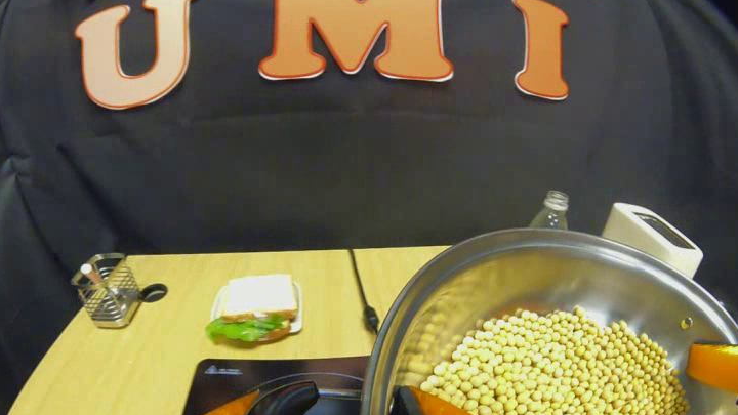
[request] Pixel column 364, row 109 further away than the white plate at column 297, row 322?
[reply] Yes.
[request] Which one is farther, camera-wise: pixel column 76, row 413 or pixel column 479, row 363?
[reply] Pixel column 76, row 413 is further away.
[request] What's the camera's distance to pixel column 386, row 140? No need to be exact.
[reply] It's roughly 647 mm from the lens.
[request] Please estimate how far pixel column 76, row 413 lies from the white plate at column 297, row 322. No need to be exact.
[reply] My estimate is 368 mm.
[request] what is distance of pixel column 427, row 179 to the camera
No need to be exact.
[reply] 699 mm.
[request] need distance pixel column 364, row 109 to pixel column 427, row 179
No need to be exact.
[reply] Roughly 217 mm in a straight line.
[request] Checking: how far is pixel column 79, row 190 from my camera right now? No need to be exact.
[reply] It's roughly 588 mm from the lens.
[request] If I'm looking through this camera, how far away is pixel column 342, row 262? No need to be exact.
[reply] About 628 mm from the camera.
